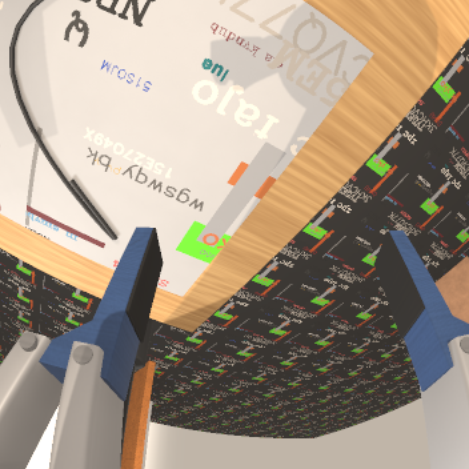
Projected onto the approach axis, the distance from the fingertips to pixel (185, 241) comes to 14 cm.
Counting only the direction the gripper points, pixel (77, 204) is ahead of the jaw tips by 13 cm.
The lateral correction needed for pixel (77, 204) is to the left.
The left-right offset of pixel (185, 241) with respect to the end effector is 6 cm left.
